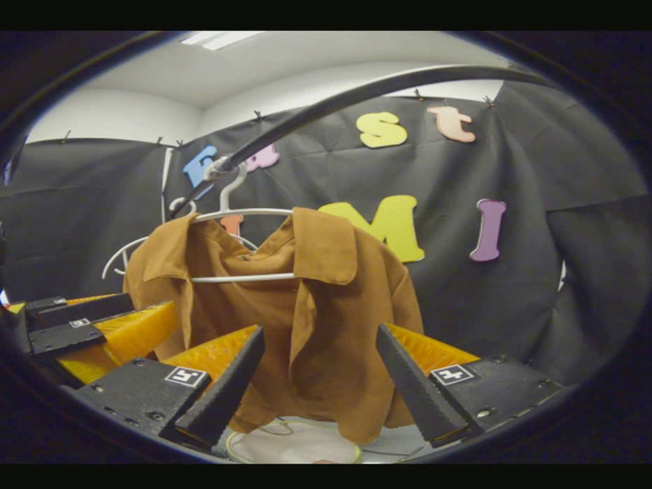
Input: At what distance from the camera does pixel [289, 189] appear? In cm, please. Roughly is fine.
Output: 110cm from the camera.
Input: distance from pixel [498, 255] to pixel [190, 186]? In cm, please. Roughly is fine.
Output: Looks like 188cm.
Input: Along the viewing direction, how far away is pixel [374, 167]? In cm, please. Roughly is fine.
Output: Looks like 91cm.
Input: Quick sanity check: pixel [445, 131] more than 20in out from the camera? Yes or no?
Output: yes
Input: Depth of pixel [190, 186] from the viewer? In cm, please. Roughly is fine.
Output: Depth: 146cm.
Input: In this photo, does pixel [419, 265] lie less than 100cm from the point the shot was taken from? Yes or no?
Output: yes
